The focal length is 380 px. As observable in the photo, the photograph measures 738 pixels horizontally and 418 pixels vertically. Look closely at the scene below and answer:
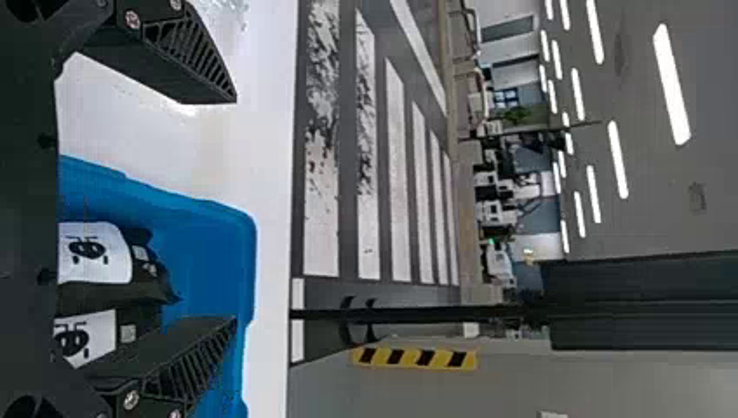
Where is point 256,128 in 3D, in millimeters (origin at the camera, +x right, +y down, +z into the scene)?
(-180, -122, 577)

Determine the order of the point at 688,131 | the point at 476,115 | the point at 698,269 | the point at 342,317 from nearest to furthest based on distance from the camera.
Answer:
the point at 698,269, the point at 342,317, the point at 688,131, the point at 476,115

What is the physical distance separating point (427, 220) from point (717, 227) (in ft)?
8.906

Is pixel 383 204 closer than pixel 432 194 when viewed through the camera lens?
Yes

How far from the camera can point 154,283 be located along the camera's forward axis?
33.4cm

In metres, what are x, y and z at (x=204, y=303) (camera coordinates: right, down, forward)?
(-0.188, 0.107, 0.416)

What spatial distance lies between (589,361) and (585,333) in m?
0.740

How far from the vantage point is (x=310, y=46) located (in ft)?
7.887

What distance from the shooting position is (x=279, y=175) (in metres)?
0.620

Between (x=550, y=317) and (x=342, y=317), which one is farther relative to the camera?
(x=342, y=317)

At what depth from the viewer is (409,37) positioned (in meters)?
4.965

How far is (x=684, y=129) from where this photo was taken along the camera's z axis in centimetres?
343.1

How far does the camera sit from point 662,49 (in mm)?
3702

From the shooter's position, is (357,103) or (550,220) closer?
(357,103)

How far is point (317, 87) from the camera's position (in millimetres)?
2426

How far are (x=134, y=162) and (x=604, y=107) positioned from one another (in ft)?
20.299

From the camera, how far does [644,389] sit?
1841mm

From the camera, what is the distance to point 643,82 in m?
4.189

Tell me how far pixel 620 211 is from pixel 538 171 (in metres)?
2.227

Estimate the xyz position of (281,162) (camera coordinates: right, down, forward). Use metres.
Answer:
(-0.154, -0.074, 0.627)

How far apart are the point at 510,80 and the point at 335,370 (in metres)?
7.271

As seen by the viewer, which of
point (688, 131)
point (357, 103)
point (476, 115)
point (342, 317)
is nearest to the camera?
point (342, 317)

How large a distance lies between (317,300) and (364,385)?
698mm
